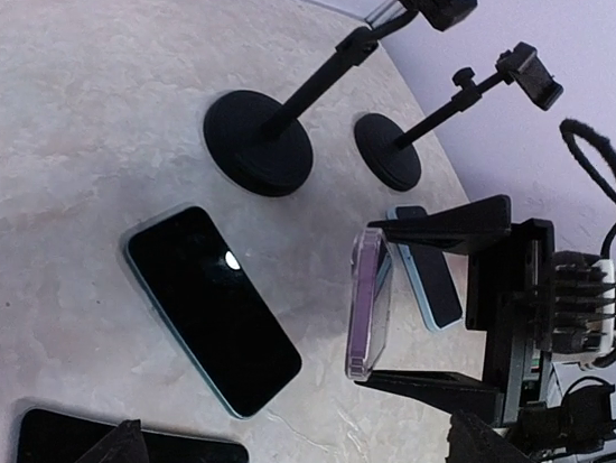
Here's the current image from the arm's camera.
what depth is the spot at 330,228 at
38.0 centimetres.
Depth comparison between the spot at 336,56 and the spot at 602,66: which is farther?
The spot at 602,66.
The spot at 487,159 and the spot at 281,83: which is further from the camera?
The spot at 487,159.
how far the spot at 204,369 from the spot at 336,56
23.9 centimetres.
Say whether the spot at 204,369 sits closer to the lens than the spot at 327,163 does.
Yes.
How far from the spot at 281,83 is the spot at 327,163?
10.9 centimetres.
